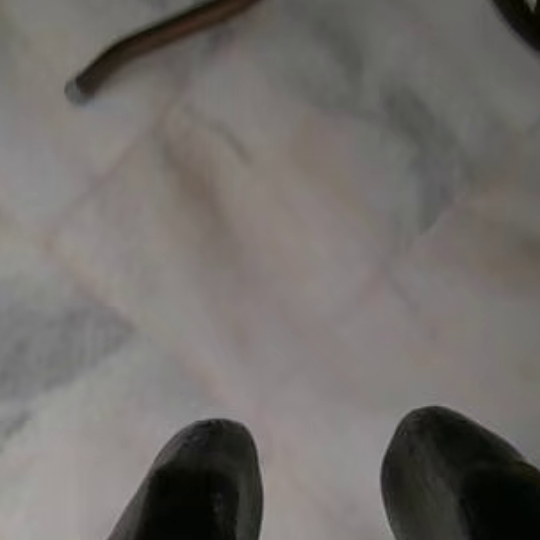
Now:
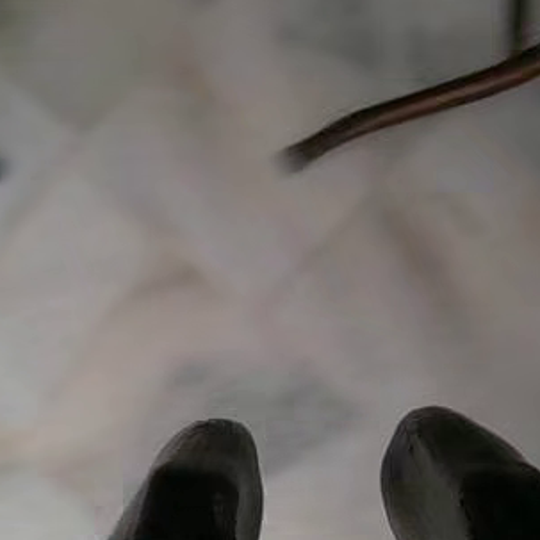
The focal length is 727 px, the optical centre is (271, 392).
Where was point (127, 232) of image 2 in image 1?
out of view
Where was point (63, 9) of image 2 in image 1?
out of view
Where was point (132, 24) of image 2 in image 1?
out of view
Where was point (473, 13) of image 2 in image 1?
out of view
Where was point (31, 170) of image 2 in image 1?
out of view
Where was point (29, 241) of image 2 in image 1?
out of view
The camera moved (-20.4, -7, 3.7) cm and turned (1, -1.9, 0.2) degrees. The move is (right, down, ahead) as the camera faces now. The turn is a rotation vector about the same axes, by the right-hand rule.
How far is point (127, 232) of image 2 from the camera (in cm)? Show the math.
In image 1: out of view, so can't triangulate
Estimated depth ≈ 78.0 cm
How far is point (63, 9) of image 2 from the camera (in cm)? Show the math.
In image 1: out of view, so can't triangulate
Estimated depth ≈ 81.6 cm
